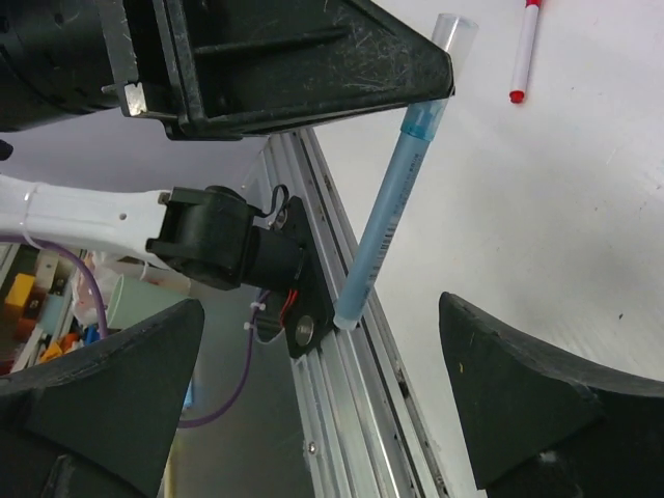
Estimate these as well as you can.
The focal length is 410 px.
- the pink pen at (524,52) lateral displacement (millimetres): 138 right
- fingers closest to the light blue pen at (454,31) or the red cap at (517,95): light blue pen
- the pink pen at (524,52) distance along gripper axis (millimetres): 205
